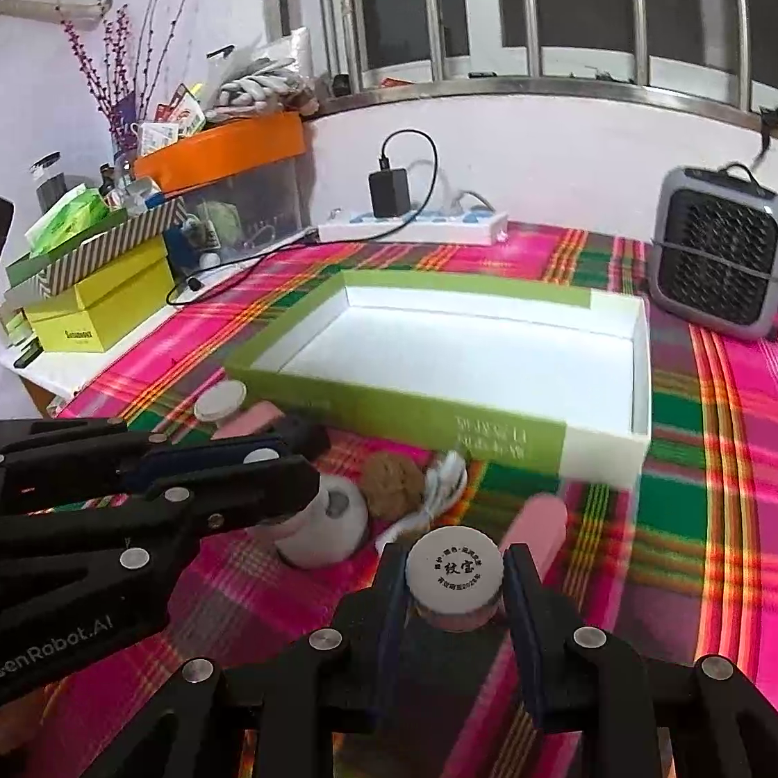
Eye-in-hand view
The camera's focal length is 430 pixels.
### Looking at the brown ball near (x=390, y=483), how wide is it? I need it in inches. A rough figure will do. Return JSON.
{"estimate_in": 1}

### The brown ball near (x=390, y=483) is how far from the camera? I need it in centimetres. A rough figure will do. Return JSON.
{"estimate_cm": 18}

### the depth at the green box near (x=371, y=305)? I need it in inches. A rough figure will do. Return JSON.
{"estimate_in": 14}

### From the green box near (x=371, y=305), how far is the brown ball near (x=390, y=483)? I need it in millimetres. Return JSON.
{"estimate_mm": 220}

